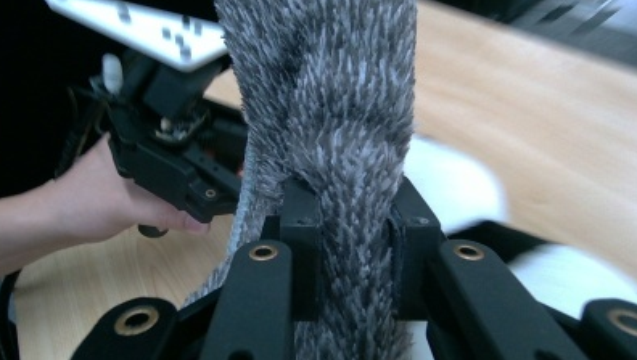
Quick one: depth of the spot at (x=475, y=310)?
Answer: 56 mm
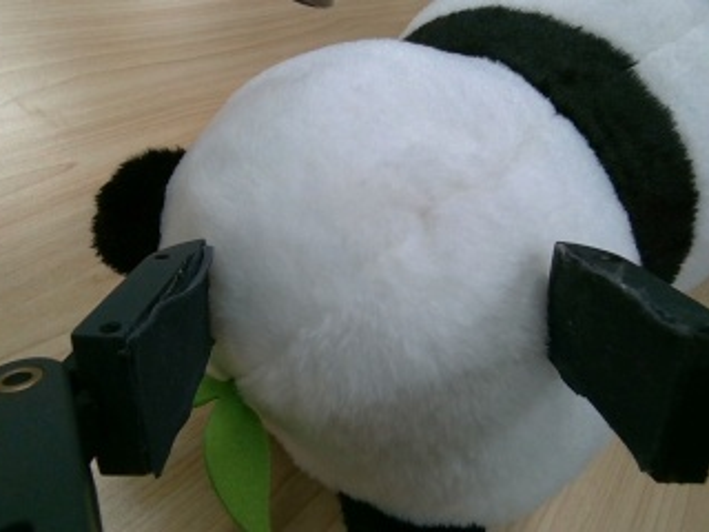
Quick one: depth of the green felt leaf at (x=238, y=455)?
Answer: 151 mm
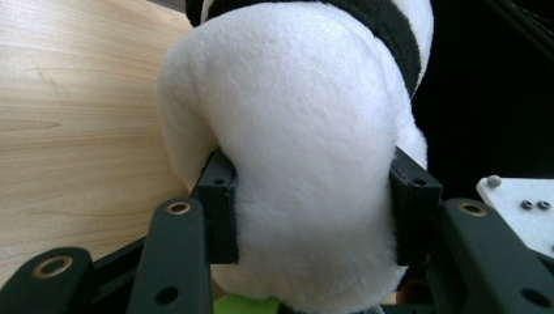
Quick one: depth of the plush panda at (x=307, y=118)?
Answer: 80 mm
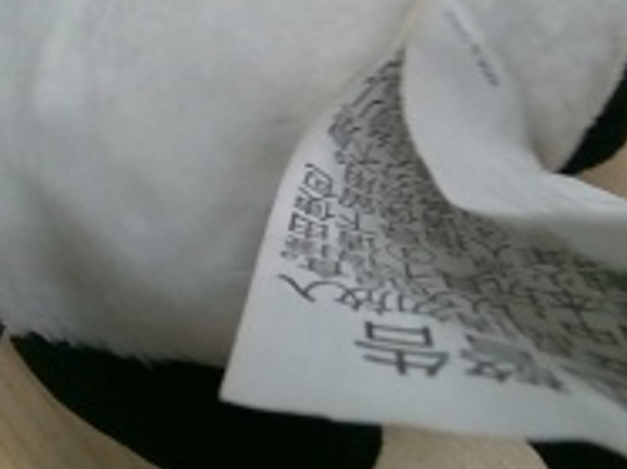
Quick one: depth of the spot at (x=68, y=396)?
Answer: 185 mm
